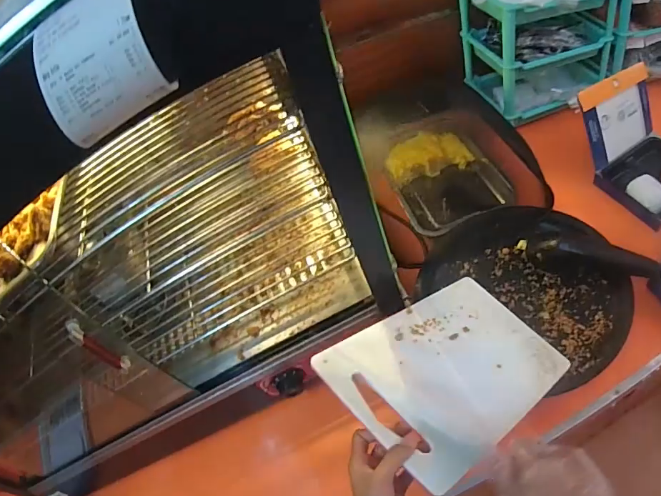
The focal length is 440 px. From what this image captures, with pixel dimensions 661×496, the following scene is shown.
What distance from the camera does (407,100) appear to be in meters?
0.94

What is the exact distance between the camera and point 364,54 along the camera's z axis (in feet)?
2.95

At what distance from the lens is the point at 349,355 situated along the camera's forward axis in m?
0.50

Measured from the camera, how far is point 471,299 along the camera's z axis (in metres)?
0.62

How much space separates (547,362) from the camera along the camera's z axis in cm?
53.0

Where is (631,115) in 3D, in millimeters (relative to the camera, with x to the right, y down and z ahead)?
(610, -299, 737)

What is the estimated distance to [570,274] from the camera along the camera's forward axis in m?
0.65

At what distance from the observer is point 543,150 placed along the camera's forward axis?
83.0 cm

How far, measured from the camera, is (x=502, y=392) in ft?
1.59

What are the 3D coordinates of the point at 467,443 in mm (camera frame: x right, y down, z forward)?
(139, 212, 424)

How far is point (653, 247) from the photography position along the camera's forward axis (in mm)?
633

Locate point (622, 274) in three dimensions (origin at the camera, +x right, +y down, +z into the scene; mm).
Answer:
(448, 36, 572)
